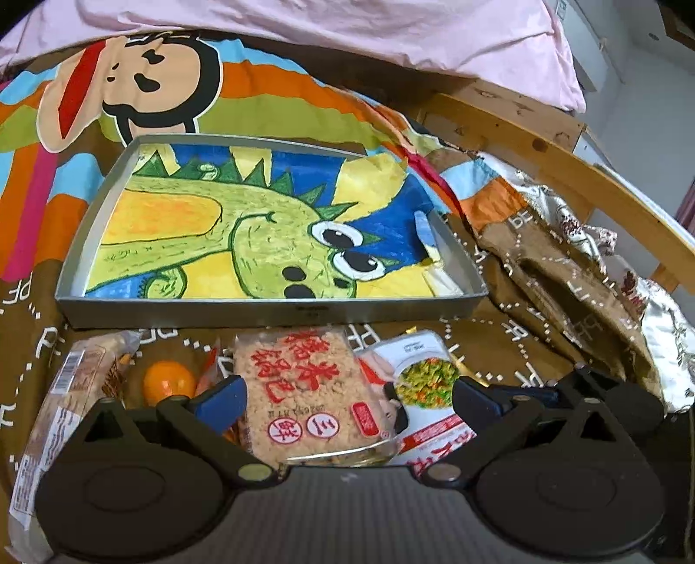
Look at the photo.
Pixel (525, 120) from pixel (443, 241), distance in millimetres? Digits only.
Answer:
388
Is pixel (386, 155) farther from the camera than pixel (443, 241), or is it the other way around?
Answer:
pixel (386, 155)
Measure how far pixel (386, 155) and pixel (591, 332) are from each other. [millimetres] Digits only.
Answer:
344
Is pixel (566, 229) less than 500 millimetres from the camera? (yes/no)
Answer:
Yes
Work out whether pixel (503, 149) or pixel (409, 437) is the more distant one.
Answer:
pixel (503, 149)
Camera distance of pixel (591, 332) in millimetres? Digits only.
Answer:
277
how far away is pixel (503, 149) from pixel (566, 229)
[millimetres] Digits only.
Answer:
238
How far is pixel (525, 120) from where the picture was taken in millimetres? Digits only.
Answer:
478
